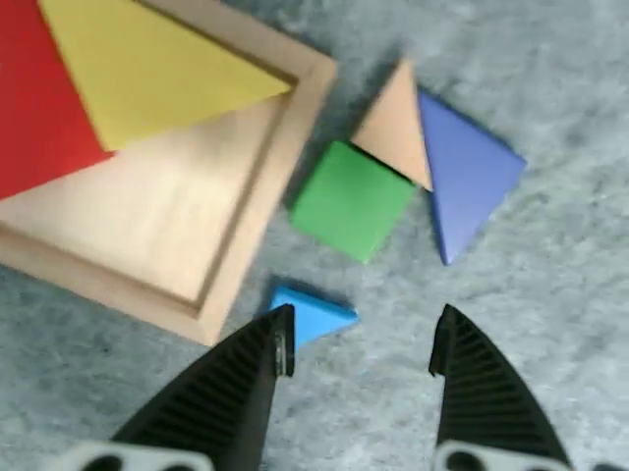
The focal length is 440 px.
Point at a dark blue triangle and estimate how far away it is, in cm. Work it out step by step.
Position in the image: (475, 169)
Edges: (432, 177), (525, 164)
Apparent span = √((525 − 432)² + (177 − 164)²) = 94 px
True span ≈ 3.4 cm
Distance = focal length × true span ÷ apparent span = 440 × 3.4 ÷ 94 = 15.9 cm
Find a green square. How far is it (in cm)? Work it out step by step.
Position in the image: (350, 203)
Edges: (310, 178), (392, 228)
Apparent span = √((392 − 310)² + (228 − 178)²) = 96 px
True span ≈ 3.6 cm
Distance = focal length × true span ÷ apparent span = 440 × 3.6 ÷ 96 = 16.5 cm
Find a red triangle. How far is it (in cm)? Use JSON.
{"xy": [49, 142], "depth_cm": 15.9}
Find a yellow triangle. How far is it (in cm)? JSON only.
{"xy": [147, 76], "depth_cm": 15.3}
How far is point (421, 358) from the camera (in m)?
0.19
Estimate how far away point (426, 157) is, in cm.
16.0
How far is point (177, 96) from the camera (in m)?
0.15
